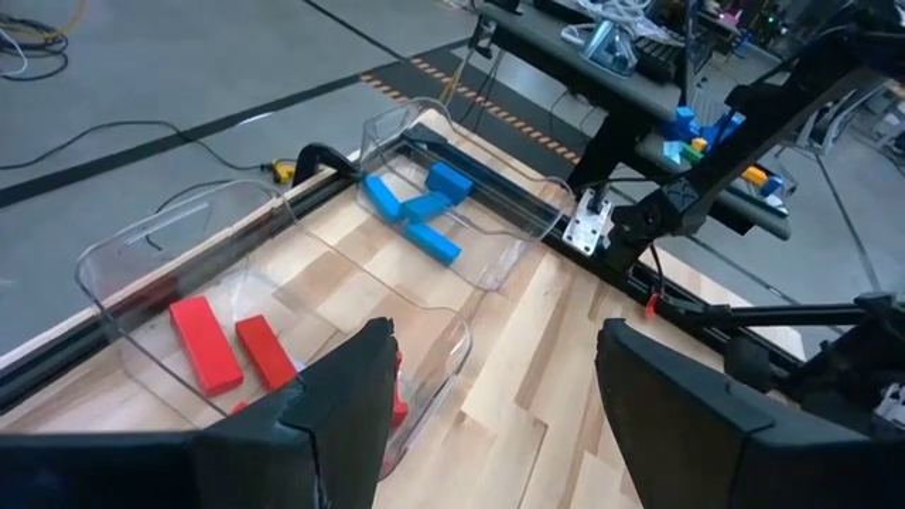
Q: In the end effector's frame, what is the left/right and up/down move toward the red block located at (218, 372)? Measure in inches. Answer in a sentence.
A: The sideways and vertical offset from the gripper's axis to the red block located at (218, 372) is 8.0 inches left and 6.2 inches down.
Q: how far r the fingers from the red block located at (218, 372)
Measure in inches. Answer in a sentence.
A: Distance from the claw tips to the red block located at (218, 372) is estimated at 13.2 inches.
